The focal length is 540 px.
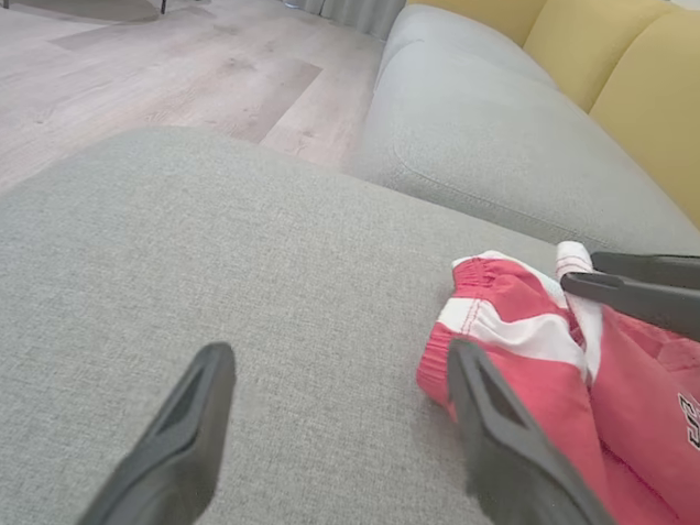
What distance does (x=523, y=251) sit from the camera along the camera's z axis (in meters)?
0.485

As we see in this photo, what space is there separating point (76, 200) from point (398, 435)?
0.256 m

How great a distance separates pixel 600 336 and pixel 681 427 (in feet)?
0.178

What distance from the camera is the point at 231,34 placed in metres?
2.445

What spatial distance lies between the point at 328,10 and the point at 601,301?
12.558 feet

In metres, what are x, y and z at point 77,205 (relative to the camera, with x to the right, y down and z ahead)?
(-0.175, -0.037, 0.344)

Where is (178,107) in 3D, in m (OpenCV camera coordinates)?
(-0.479, -0.434, 1.537)

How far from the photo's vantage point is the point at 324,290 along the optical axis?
32.6cm

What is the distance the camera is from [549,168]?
2.584 feet

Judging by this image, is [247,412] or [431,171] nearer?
[247,412]

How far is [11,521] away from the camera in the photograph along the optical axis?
17.5 cm

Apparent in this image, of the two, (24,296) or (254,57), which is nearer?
(24,296)

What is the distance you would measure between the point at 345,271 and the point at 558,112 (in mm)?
1004

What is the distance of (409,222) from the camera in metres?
0.454

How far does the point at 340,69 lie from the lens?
255.2 cm

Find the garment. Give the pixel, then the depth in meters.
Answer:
(657,443), 0.236 meters

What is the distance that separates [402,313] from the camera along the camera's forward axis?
32.9 centimetres

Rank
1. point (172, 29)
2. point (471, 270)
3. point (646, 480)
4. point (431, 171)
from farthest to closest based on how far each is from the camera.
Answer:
point (172, 29) → point (431, 171) → point (471, 270) → point (646, 480)
